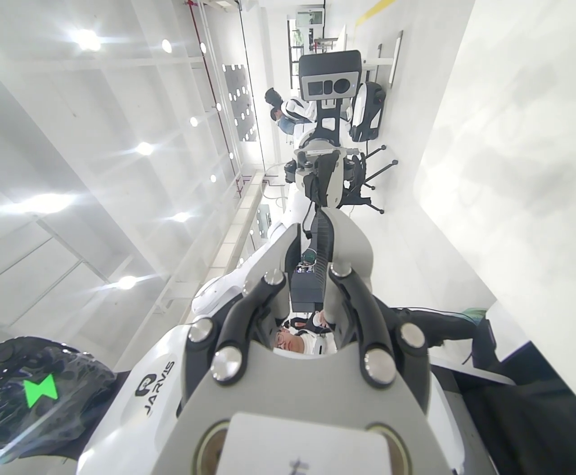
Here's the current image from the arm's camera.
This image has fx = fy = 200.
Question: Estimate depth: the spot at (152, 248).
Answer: 13.0ft

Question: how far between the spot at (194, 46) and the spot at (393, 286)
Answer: 22.6ft

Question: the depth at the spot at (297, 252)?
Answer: 0.3ft

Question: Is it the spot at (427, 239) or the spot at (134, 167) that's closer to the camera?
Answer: the spot at (427, 239)

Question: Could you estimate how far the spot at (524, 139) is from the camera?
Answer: 0.8ft

